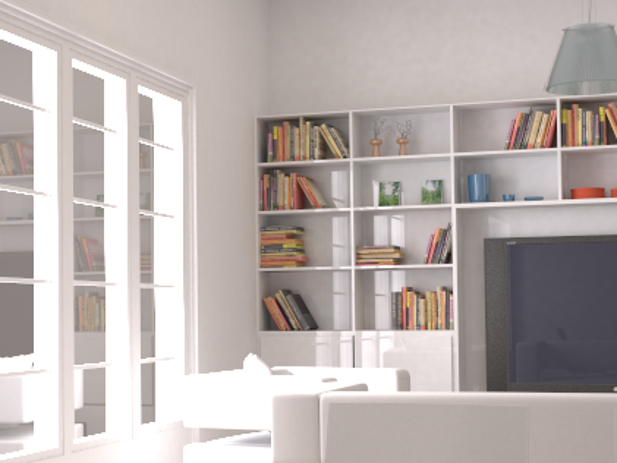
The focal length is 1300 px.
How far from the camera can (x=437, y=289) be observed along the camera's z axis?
28.1 ft

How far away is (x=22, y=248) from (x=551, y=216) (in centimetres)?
403

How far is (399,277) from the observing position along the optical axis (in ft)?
29.0

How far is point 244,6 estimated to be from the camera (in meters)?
8.72

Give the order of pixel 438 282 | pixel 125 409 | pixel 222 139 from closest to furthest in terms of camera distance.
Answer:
pixel 125 409
pixel 222 139
pixel 438 282

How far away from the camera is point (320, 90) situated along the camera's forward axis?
30.0ft

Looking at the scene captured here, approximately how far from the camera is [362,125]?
8963 millimetres

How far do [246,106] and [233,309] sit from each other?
1399 millimetres

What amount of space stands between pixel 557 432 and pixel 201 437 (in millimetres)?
3602

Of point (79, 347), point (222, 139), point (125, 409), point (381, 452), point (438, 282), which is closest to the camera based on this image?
point (381, 452)

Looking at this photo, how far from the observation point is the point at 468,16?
29.2 ft

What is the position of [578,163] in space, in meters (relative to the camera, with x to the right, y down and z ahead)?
(1.73, -0.44, 8.56)

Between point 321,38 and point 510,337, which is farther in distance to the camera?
point 321,38

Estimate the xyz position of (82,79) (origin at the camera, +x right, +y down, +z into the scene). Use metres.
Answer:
(-1.12, -0.75, 6.39)

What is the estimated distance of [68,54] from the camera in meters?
6.13

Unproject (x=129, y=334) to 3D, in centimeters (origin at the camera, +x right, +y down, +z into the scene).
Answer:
(-94, 54, 674)

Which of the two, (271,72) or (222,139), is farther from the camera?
(271,72)

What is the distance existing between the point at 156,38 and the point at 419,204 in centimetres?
243

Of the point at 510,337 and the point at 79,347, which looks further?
the point at 510,337

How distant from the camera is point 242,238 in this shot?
28.0ft

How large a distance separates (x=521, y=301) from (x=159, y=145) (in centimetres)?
269

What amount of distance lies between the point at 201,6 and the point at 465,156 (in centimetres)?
197

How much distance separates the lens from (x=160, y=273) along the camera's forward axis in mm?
7288
